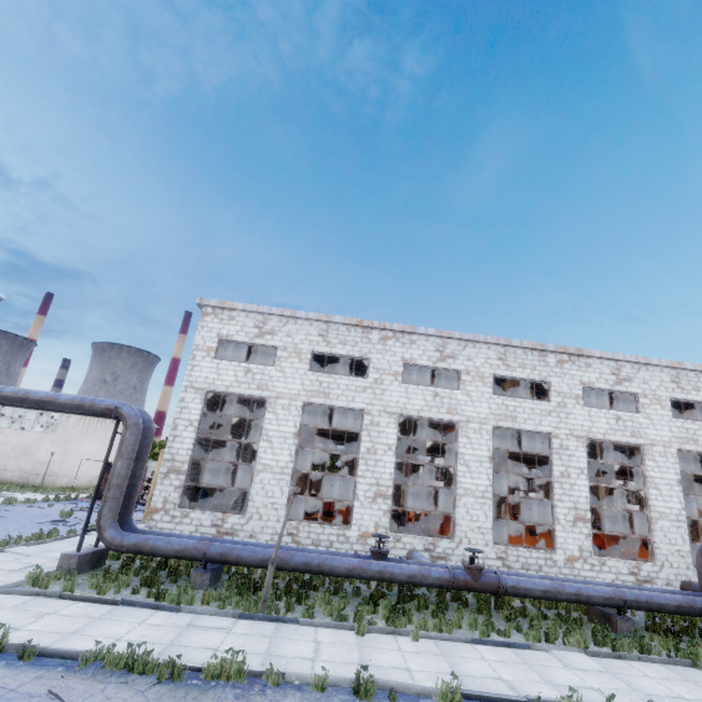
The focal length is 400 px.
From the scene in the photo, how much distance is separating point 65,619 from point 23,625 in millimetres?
780

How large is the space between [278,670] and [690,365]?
23.0 meters

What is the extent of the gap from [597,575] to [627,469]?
2364 centimetres

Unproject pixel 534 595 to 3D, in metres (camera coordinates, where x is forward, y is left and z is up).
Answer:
(12.52, -5.86, -7.85)

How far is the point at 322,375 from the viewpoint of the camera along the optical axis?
19.1 m

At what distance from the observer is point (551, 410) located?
19030 mm

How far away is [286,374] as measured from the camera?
19008mm

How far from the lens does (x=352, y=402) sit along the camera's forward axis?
18.7 m

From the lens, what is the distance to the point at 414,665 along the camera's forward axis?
8.54 meters

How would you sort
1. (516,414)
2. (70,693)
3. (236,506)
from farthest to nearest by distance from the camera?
(236,506) → (516,414) → (70,693)

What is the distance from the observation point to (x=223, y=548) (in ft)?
41.5

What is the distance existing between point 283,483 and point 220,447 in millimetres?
9039

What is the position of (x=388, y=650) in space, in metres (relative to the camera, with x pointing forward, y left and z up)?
(9.19, -0.88, -6.98)

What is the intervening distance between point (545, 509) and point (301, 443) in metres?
22.5

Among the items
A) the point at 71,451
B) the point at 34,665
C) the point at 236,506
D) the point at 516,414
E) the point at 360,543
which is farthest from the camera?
the point at 71,451

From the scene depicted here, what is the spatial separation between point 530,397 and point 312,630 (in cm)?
1538

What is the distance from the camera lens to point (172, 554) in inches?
491

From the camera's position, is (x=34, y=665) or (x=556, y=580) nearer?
(x=34, y=665)

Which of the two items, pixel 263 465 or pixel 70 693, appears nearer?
pixel 70 693

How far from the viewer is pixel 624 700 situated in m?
7.87

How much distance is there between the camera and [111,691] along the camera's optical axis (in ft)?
21.0

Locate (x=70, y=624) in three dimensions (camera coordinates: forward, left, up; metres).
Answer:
(8.75, 6.04, -5.93)

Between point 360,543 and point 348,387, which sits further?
point 348,387
